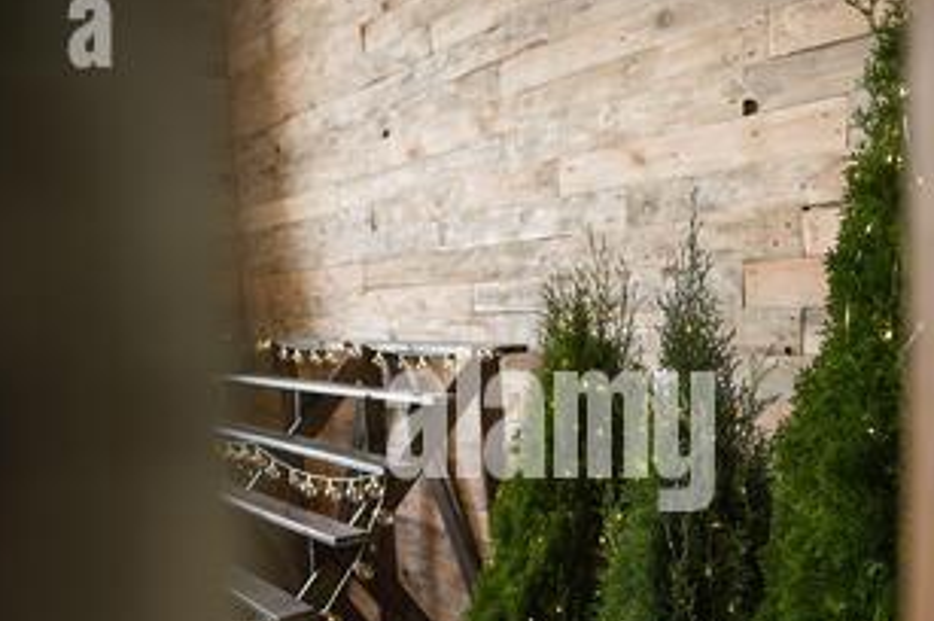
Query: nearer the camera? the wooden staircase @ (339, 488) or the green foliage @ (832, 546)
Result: Looks like the green foliage.
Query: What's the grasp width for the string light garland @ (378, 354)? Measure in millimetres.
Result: About 59 millimetres across.
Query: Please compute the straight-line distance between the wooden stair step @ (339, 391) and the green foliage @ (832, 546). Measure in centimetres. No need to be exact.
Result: Roughly 201 centimetres in a straight line.
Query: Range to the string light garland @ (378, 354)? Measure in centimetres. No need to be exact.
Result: The camera is 369 centimetres from the string light garland @ (378, 354).
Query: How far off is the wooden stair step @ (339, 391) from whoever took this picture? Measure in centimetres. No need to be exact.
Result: The wooden stair step @ (339, 391) sits about 355 centimetres away.
